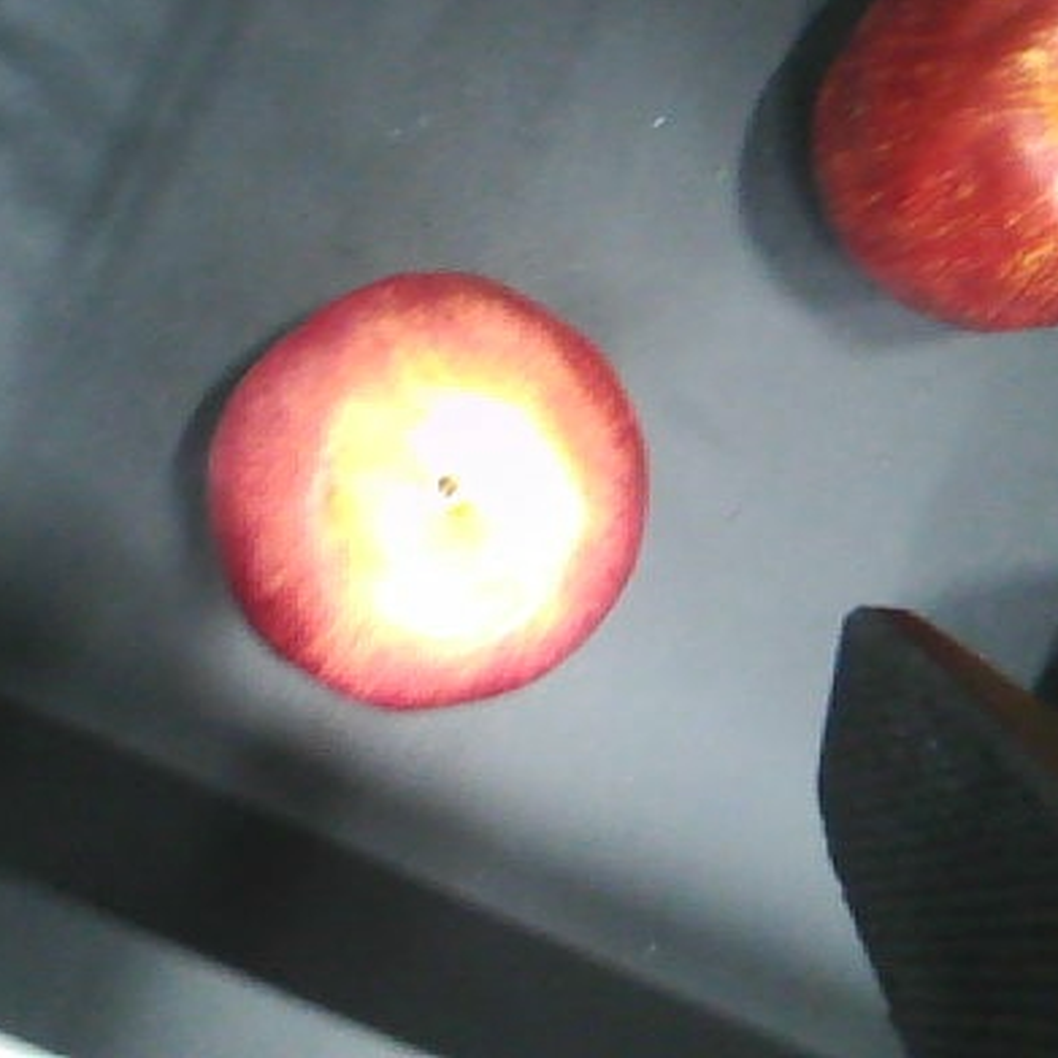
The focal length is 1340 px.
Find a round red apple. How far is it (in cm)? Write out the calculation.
Pixel: (426, 477)
Opposite edges: (273, 647), (583, 337)
Size in the image = sqrt((583 - 273)^2 + (647 - 337)^2) = 438 px
Real size: about 7.9 cm
Depth = focal length * real size / size in the image = 1340 * 7.9 / 438 = 24.2 cm
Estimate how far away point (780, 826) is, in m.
0.301
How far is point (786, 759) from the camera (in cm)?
30.1
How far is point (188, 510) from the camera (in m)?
0.290
